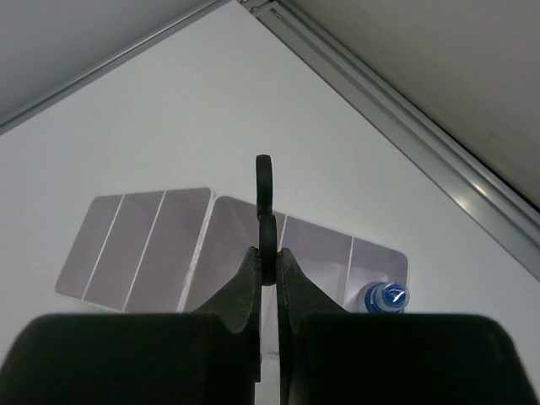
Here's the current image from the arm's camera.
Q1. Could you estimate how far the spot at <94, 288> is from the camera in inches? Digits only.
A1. 10.3

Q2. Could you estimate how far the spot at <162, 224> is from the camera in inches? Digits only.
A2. 9.9

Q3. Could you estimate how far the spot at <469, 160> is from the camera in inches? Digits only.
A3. 14.7

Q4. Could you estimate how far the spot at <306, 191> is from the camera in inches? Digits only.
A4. 14.3

